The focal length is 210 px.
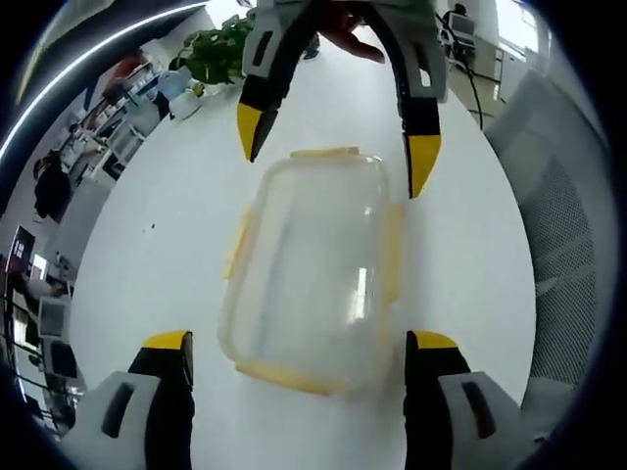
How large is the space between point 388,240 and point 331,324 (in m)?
0.098

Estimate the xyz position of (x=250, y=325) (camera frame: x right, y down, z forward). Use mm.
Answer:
(-61, 91, 194)

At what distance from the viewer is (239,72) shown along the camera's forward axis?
462 millimetres

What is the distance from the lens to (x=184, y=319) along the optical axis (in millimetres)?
217

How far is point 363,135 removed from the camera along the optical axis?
0.274 meters

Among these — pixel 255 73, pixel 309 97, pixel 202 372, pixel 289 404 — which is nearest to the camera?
pixel 255 73

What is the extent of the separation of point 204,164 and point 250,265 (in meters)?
0.266

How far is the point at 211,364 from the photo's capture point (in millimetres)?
183

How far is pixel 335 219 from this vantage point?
0.223 metres

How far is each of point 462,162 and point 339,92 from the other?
28.6cm

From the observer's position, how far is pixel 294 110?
0.359 meters

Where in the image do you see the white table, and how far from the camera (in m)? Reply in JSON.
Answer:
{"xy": [157, 254], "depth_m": 0.288}

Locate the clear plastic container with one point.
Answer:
[313, 263]

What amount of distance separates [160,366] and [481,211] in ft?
0.975

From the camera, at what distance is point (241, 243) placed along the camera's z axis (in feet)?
0.798

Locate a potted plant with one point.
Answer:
(212, 55)

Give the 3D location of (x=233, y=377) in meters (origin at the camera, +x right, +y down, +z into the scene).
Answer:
(-0.080, 0.148, 0.171)

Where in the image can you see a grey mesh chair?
(567, 244)

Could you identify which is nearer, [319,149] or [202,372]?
[202,372]

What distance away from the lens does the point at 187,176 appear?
1.185 feet

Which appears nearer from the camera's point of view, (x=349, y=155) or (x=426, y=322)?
(x=426, y=322)
